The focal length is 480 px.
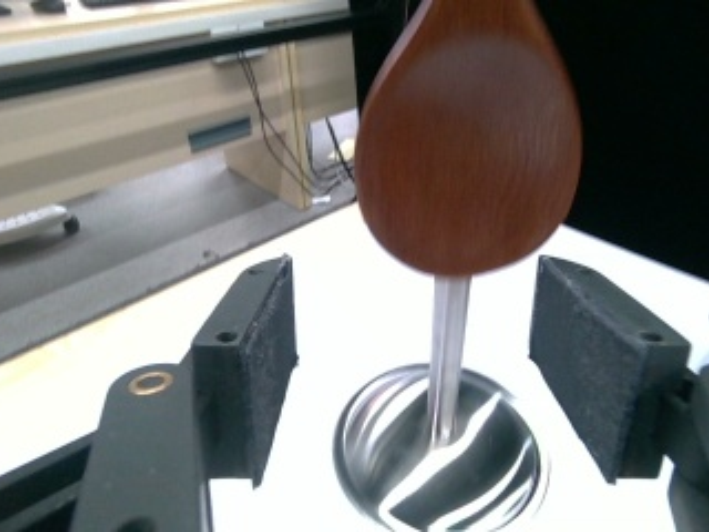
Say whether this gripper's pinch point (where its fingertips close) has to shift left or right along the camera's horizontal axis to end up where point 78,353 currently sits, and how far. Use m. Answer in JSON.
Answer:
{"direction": "left", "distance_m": 0.261}

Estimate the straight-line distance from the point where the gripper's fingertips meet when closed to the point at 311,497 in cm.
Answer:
24.5

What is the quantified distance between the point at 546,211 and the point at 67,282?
1.615 m

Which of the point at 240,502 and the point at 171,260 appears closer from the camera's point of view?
the point at 240,502

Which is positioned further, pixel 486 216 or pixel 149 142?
pixel 149 142

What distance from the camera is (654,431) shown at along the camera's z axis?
71 millimetres

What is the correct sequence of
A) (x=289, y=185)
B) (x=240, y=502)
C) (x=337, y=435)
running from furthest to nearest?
(x=289, y=185), (x=337, y=435), (x=240, y=502)

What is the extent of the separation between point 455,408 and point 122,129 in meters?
1.269

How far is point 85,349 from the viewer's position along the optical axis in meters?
0.442

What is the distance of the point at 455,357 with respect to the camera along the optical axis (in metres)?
0.285

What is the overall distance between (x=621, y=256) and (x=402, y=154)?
1.365 ft

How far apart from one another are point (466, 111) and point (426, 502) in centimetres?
23.9

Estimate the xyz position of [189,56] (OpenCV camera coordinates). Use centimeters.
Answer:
(-34.4, -43.7, 100.7)

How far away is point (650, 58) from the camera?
977mm

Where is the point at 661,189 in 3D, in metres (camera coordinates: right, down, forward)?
(0.706, -0.176, 1.085)

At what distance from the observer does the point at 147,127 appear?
4.338 ft

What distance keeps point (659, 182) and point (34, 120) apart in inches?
57.85

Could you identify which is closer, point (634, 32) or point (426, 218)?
point (426, 218)

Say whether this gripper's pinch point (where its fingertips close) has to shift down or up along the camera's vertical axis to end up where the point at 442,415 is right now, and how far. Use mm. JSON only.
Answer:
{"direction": "down", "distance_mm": 91}

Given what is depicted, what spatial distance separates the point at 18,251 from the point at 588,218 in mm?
1793

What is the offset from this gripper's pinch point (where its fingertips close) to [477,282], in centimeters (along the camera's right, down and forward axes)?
(11.2, 0.9, 36.8)

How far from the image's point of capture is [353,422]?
1.146ft

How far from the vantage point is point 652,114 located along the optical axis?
1024 millimetres

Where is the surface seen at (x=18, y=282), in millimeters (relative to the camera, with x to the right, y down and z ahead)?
(-1038, 51, 1497)

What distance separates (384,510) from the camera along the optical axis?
0.298 meters

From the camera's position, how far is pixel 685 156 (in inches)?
39.88

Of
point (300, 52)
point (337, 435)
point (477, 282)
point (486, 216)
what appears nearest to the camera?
point (486, 216)
